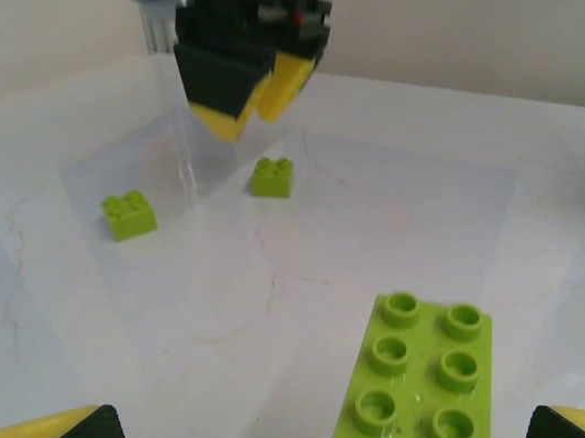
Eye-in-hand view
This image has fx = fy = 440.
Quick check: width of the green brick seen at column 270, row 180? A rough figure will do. Best guess: 3 centimetres.
